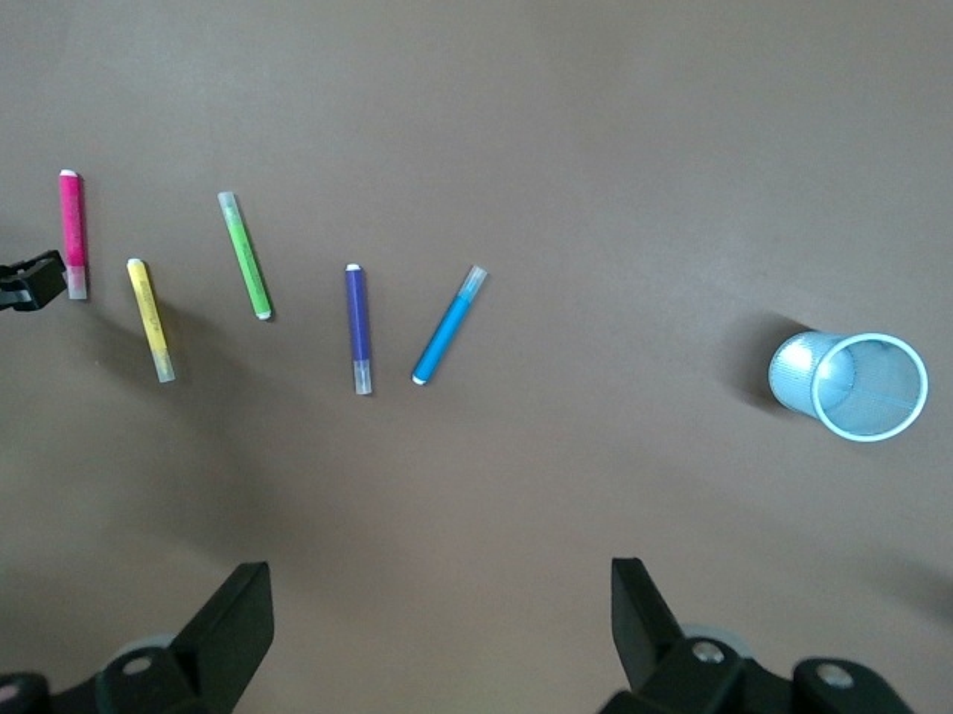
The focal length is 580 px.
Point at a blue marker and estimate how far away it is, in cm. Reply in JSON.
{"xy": [462, 304], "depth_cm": 57.2}
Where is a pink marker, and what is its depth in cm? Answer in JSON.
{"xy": [70, 201], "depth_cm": 59.2}
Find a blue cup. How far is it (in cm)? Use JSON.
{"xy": [858, 383], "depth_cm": 54.3}
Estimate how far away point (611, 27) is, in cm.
53.7
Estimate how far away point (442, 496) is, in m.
0.611
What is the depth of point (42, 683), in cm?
9.7
